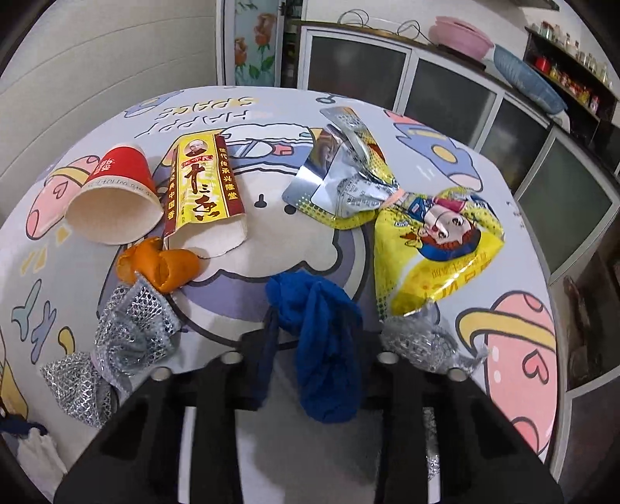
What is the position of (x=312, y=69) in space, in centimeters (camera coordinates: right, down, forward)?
(0.9, -87.4, 89.7)

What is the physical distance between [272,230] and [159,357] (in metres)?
0.119

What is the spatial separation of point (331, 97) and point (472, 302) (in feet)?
1.246

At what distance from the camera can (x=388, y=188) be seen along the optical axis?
0.155m

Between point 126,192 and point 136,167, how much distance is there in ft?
0.090

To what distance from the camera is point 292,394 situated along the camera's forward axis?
112 millimetres

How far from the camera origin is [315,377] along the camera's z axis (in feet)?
0.338

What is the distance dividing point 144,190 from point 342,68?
111.9cm

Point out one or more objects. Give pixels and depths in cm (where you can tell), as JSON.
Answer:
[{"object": "yellow paper sleeve", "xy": [202, 186], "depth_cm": 14.8}, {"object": "yellow snack bag", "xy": [438, 248], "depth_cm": 12.5}, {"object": "red paper cup", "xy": [116, 193], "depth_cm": 13.4}, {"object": "silver torn wrapper", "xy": [341, 170], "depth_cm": 18.0}, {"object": "pink basin", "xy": [461, 34]}, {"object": "crumpled blue cloth", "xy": [325, 349], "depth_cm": 10.4}]

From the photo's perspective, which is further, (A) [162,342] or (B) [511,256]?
(B) [511,256]

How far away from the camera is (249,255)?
162 millimetres

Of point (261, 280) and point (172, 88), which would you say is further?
point (172, 88)

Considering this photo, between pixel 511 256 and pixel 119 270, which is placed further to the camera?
pixel 511 256

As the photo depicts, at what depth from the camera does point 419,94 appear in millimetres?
846

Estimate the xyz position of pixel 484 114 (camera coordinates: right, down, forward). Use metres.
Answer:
(0.855, -0.684, 0.792)

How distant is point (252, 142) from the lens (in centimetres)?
24.4

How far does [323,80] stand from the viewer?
0.936 m

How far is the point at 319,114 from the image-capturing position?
1.005 ft
